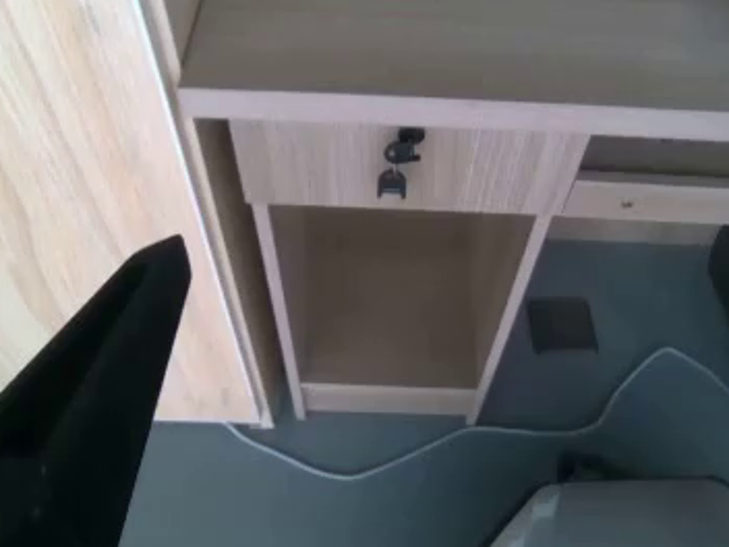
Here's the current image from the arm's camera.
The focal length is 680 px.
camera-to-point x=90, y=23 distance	45 centimeters
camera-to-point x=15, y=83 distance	49 centimeters
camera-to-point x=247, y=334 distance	80 centimeters
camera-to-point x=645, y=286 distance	122 centimeters
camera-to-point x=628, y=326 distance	118 centimeters
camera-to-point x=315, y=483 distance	104 centimeters
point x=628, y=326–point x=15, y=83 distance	103 centimeters
